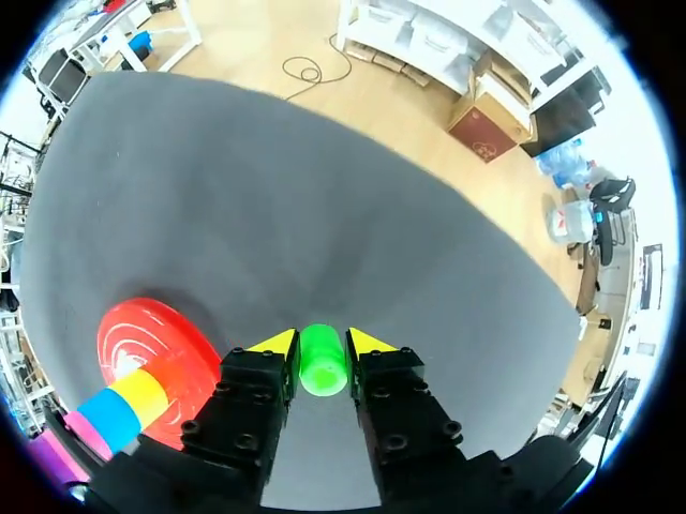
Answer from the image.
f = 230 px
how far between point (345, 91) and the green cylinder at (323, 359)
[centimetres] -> 126.2cm
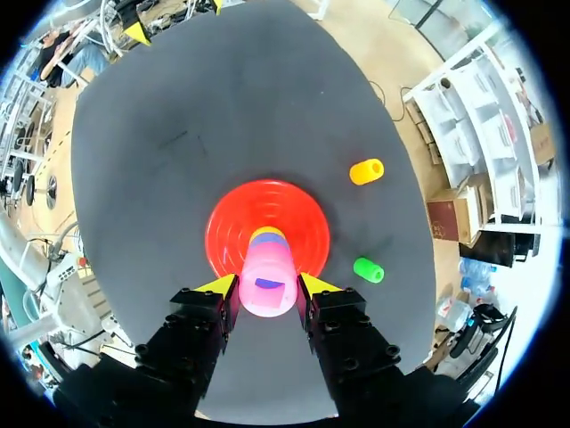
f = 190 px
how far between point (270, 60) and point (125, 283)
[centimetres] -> 48.8cm
